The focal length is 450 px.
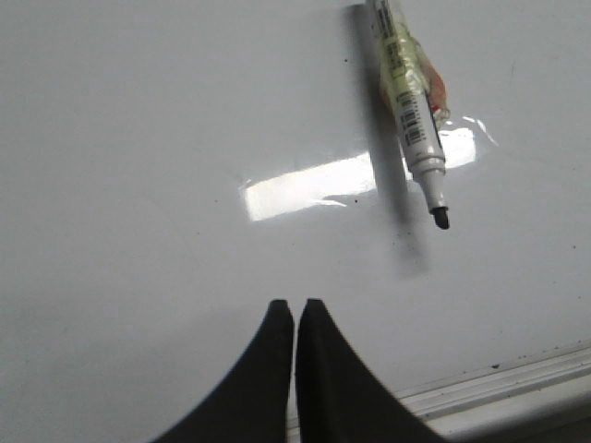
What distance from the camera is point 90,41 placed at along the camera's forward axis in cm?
20.0

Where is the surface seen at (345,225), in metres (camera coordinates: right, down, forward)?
(0.021, 0.009, 0.189)

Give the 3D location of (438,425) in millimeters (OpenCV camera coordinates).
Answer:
(47, 73, 151)

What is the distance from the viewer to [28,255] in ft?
0.567

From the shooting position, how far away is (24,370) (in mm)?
163

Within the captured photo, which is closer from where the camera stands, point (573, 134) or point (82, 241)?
point (82, 241)

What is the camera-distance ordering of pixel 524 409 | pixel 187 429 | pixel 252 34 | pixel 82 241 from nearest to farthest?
pixel 187 429 < pixel 524 409 < pixel 82 241 < pixel 252 34

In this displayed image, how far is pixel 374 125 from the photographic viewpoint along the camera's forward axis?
0.681 ft

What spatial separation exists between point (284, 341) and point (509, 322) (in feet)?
0.411

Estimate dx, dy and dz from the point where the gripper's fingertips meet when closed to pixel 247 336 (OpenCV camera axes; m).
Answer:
(-0.018, 0.017, 0.056)

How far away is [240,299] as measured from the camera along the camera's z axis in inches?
6.88

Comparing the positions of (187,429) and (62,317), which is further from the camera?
(62,317)

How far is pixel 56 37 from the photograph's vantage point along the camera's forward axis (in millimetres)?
200

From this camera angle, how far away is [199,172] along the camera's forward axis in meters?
0.189

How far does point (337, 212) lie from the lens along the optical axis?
191mm

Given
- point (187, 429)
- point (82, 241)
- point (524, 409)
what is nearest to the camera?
point (187, 429)

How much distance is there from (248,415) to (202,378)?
10.6 cm

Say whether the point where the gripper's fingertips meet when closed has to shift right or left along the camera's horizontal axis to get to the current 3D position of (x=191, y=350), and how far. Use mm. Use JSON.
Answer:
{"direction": "left", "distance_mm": 38}

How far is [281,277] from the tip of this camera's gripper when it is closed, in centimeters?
6.3

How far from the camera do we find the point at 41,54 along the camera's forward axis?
0.196 metres

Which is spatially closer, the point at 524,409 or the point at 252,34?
the point at 524,409

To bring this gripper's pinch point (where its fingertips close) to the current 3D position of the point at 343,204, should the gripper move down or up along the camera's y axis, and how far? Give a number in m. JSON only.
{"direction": "up", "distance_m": 0.033}

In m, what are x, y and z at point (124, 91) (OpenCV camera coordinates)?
(-0.073, -0.047, 0.195)

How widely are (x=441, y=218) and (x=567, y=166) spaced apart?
73 mm

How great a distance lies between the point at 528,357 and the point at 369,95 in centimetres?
12.7

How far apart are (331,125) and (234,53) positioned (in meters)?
0.054

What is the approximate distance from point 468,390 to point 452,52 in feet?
0.496
